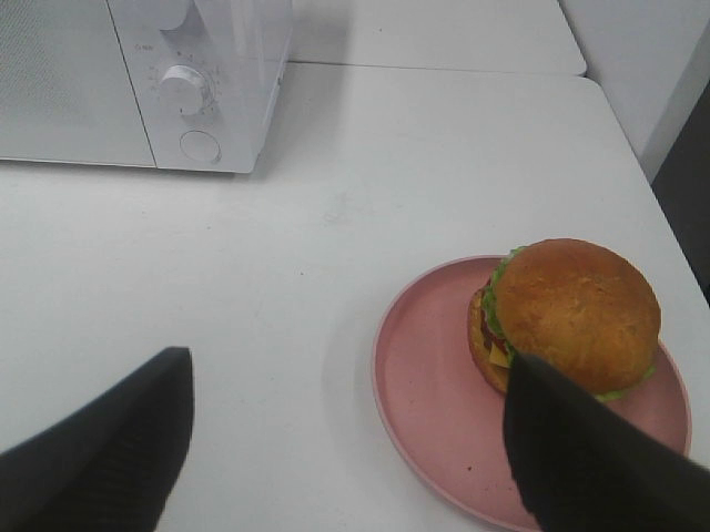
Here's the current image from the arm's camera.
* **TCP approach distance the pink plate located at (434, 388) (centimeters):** 22.4
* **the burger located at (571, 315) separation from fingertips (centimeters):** 23.7
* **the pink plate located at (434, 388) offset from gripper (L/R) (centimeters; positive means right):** 6.0
